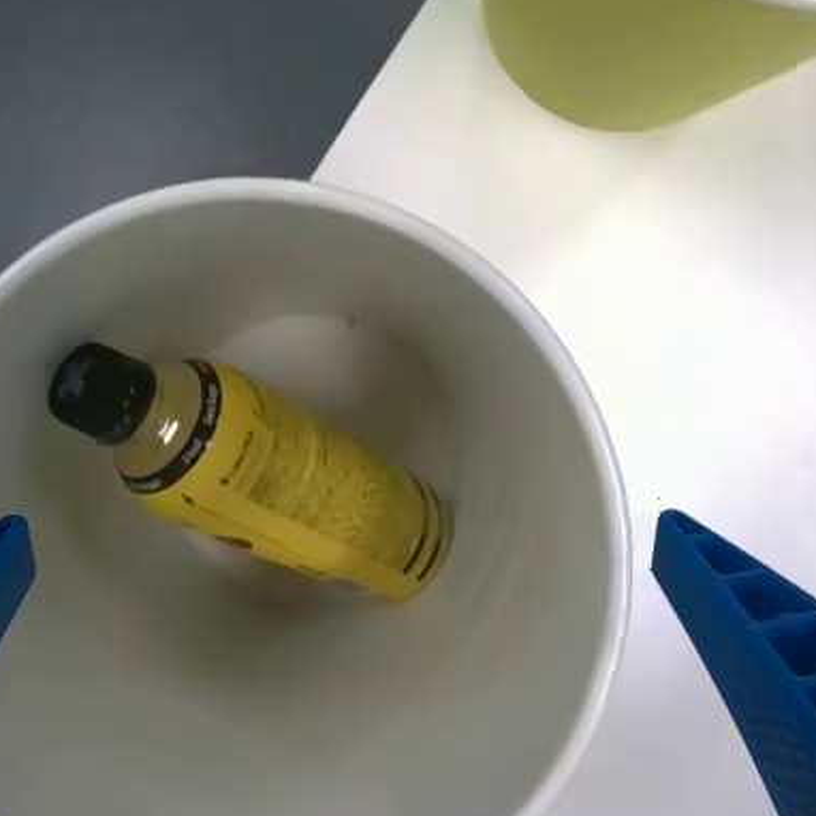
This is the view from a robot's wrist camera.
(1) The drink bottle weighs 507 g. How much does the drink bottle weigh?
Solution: It weighs 507 g.
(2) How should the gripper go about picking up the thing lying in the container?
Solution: Reach in from above and grip it gently around the middle, keeping clear of the container's walls.
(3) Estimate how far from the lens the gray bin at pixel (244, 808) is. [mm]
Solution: Around 272 mm.
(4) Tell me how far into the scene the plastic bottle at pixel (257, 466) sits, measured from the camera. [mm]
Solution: Around 312 mm.
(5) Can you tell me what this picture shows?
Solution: A bottle with a yellow label and a dark cap lies inside a round white container on a white surface, with blue gripper fingers at the edges and part of a yellow-green object at the top.
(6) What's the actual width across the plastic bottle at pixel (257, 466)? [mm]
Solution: Around 61 mm.
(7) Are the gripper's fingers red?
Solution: No, they are blue.
